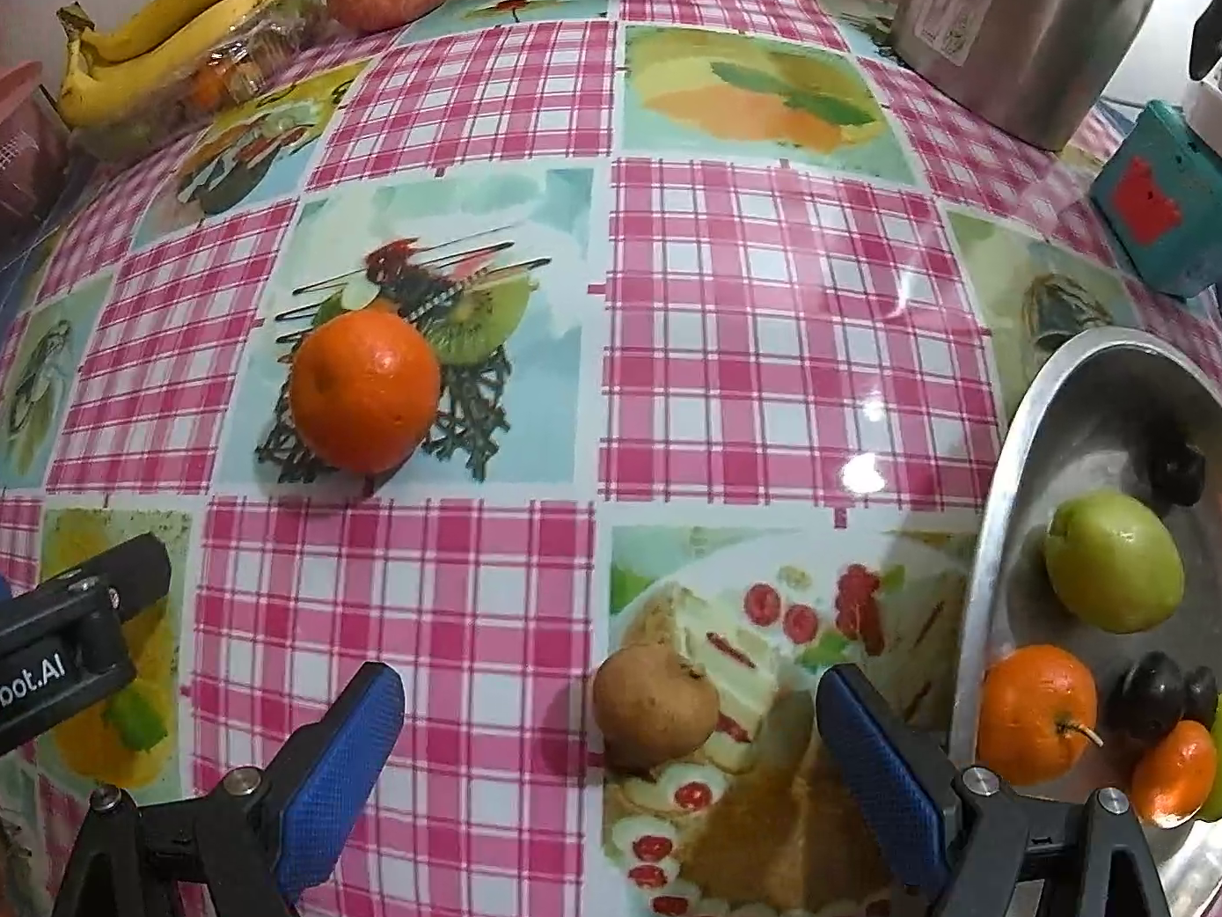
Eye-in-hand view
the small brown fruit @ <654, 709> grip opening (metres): 0.024
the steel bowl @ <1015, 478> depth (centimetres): 9.5
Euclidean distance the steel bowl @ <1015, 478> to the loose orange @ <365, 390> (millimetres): 146
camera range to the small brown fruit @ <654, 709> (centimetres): 9.8
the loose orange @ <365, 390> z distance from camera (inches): 4.2
